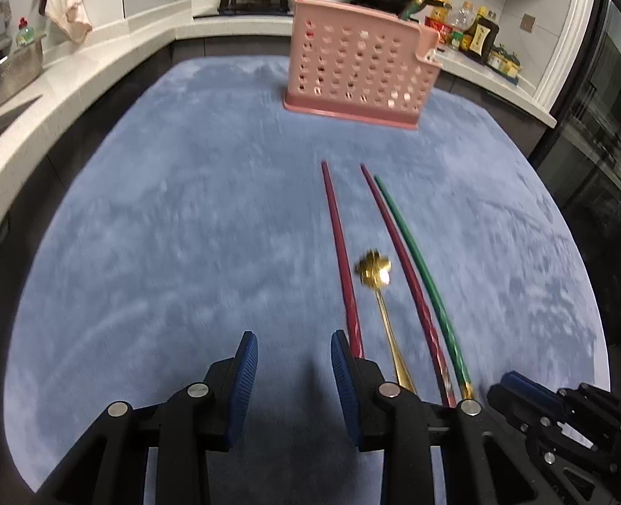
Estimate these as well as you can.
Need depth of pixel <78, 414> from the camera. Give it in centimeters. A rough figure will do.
11 cm
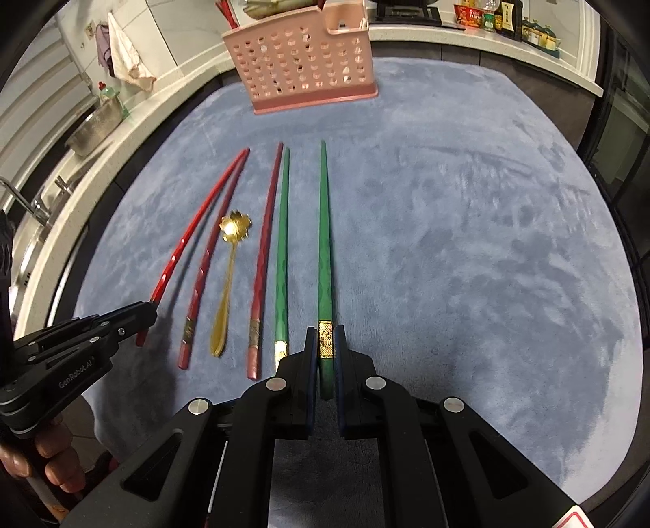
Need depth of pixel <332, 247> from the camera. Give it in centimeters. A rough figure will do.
18 cm
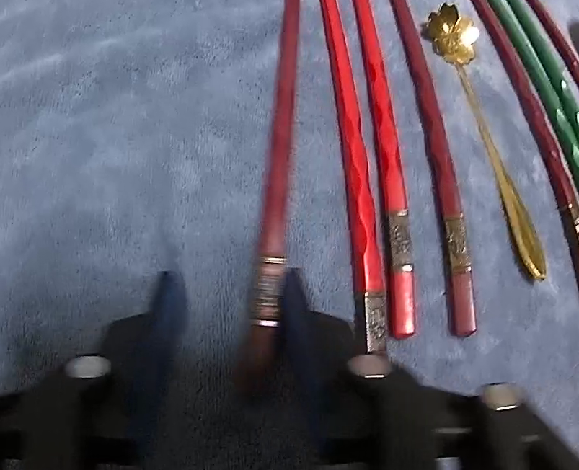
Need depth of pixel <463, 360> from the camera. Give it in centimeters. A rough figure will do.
13 cm
